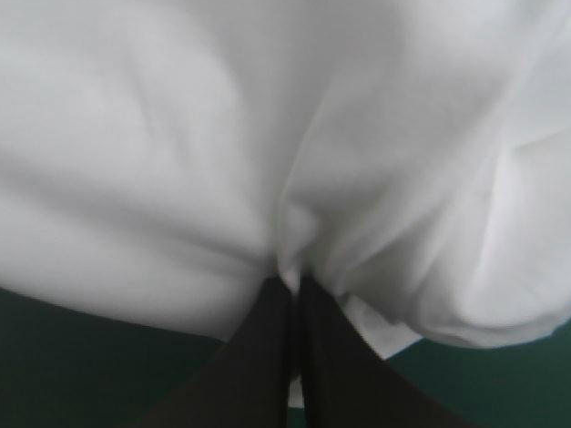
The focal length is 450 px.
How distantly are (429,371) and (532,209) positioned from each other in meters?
0.056

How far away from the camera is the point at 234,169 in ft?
0.351

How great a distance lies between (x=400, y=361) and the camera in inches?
5.26

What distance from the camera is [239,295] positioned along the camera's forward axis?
0.388ft

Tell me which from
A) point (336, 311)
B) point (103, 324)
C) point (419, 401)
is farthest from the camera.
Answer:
point (103, 324)

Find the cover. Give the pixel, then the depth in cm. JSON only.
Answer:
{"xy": [133, 214], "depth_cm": 10.6}

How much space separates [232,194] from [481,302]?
6.6 centimetres

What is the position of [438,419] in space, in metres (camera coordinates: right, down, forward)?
(0.021, 0.028, 0.063)

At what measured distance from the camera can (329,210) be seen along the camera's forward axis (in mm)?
107

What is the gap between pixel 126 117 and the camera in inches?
4.02

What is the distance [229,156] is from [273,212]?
17 mm

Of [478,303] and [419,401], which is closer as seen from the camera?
[419,401]

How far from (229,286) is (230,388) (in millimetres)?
46

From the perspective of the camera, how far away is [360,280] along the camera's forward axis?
111 millimetres

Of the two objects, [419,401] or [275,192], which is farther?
[275,192]

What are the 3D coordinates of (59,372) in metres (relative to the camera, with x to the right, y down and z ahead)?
(-0.067, 0.047, 0.138)

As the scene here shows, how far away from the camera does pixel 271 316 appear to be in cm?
9.7

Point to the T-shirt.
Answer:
(269, 113)

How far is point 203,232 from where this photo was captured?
108 millimetres
